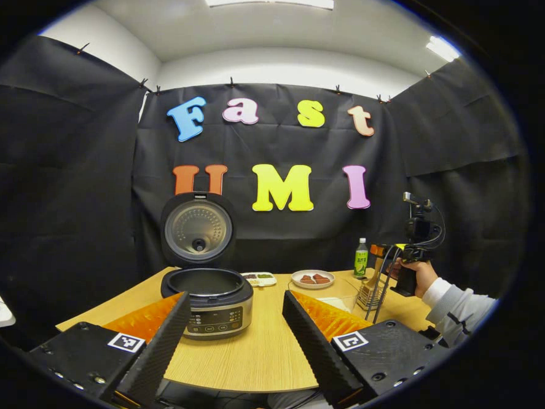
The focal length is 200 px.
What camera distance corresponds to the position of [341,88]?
1210mm

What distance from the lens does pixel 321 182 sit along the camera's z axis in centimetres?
109.4

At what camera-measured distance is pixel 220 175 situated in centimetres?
102.6

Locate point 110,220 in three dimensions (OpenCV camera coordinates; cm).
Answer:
(-82.1, 8.9, 74.9)

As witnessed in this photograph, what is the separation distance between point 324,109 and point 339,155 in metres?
0.385

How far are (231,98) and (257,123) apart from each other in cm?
27.9

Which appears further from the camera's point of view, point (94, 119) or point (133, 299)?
point (94, 119)

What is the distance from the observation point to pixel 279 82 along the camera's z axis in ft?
3.910

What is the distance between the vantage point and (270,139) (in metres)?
1.082

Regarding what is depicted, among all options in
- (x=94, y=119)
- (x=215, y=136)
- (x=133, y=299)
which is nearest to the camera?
(x=133, y=299)

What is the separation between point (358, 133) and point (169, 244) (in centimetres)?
125.5

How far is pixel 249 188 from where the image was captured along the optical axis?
3.418 ft

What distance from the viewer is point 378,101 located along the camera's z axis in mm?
1143

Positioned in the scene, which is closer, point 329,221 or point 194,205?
point 194,205

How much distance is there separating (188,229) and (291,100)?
111.8 centimetres

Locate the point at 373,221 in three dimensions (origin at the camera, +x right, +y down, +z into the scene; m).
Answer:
(0.601, 0.104, 1.045)

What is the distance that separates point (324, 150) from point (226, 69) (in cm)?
111.3

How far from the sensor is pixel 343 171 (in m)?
1.104

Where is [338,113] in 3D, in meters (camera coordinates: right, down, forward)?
(0.471, -0.689, 1.147)

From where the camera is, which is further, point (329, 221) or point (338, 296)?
point (329, 221)

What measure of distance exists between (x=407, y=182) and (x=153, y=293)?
1.451 m

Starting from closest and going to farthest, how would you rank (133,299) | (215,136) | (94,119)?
(133,299), (94,119), (215,136)

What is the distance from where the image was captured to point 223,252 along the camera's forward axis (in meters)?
0.563
